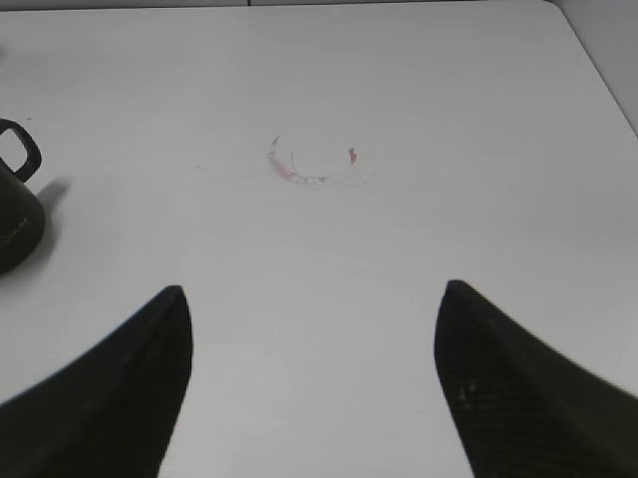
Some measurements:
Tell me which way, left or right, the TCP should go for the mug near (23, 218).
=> left
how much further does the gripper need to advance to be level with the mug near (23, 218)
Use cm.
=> 24.7
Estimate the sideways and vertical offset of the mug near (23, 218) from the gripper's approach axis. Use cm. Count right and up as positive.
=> [-21.7, -7.9]
